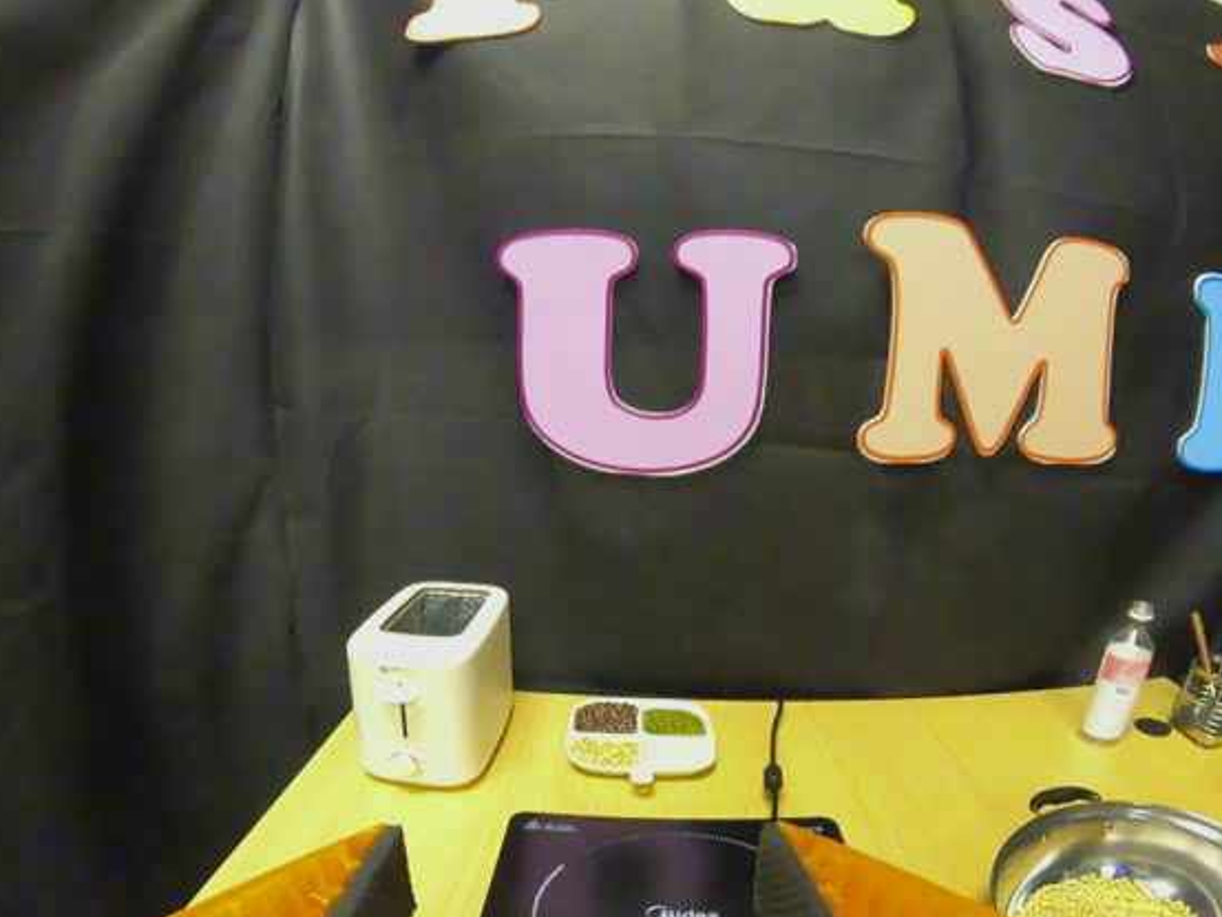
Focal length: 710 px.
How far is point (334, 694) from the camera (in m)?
0.828
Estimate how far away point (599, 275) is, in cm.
69.4
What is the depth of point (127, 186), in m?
0.535
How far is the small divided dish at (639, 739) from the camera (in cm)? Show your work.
Actual size ≈ 15.2 cm
Edges: (566, 739), (714, 745)
Size in pixels = √((714 - 566)² + (745 - 739)²) = 148 px
Distance from the camera = focal length · actual size / size in pixels = 710 · 15.2 / 148 = 72.9 cm
